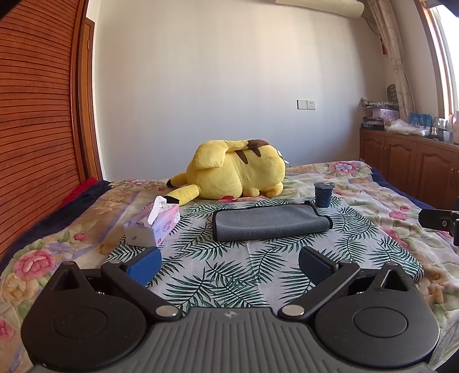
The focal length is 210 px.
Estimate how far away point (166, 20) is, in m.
1.339
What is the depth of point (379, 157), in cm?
149.9
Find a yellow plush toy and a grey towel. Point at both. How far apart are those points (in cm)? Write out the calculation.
Yellow plush toy: pixel (222, 169), depth ≈ 77.0 cm
Grey towel: pixel (255, 223), depth ≈ 54.2 cm
Gap in the image plane ≈ 19.5 cm
Depth gap = 77.0 − 54.2 = 22.8 cm
Distance = √(gap in the image plane² + depth gap²) = √(19.5² + 22.8²) = 30.0 cm
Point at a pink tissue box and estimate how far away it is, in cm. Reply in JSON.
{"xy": [142, 236], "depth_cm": 45.5}
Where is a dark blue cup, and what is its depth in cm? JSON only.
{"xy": [324, 189], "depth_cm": 61.0}
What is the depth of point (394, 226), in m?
0.505
